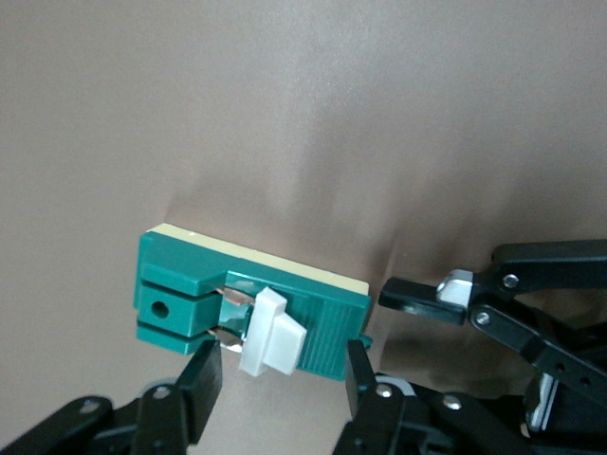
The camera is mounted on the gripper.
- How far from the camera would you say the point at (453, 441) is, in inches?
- The point at (453, 441) sits about 3.8 in away.
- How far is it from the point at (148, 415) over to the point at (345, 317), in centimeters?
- Around 8.9 cm, point to point.
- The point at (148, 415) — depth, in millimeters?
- Somewhere near 102 mm.
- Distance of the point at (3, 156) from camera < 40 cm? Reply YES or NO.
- YES
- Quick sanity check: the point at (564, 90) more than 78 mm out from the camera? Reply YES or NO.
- YES
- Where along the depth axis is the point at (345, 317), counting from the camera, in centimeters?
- The camera is 16.5 cm from the point at (345, 317).
